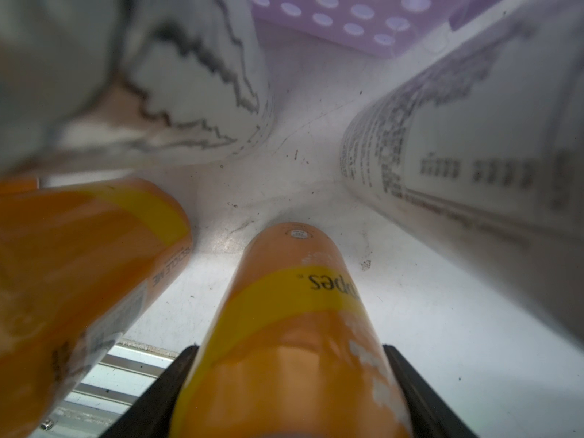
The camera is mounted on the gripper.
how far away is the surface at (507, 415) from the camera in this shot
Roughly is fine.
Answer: approx. 19 cm
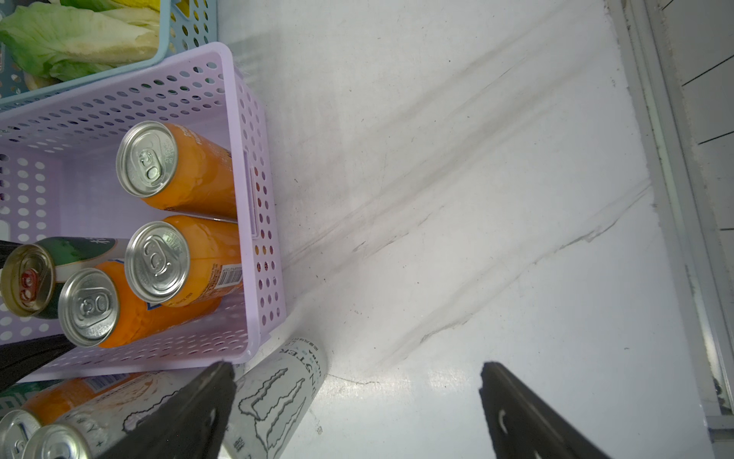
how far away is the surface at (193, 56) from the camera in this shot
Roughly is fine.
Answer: approx. 23 cm
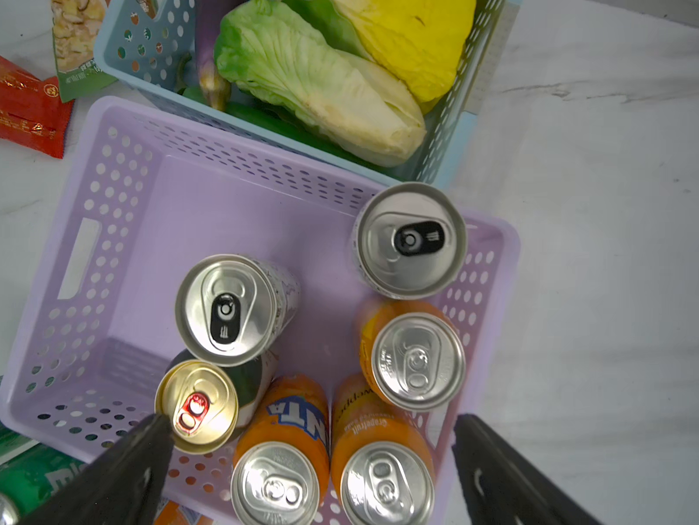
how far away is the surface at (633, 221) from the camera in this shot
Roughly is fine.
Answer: approx. 31 cm
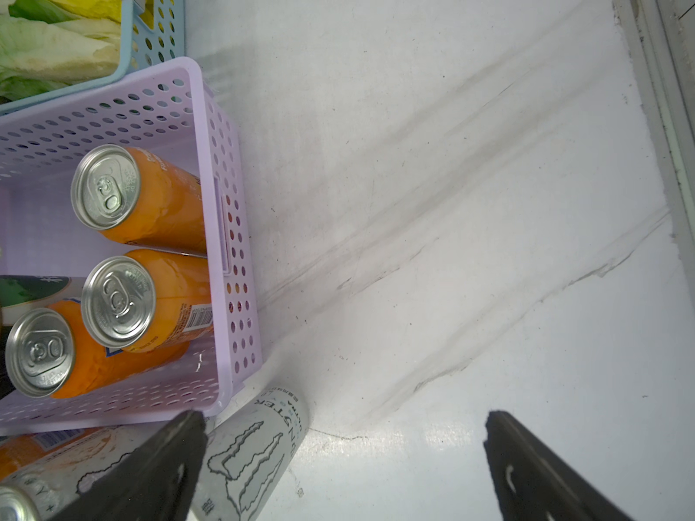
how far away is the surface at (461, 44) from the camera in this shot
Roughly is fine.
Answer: approx. 27 cm
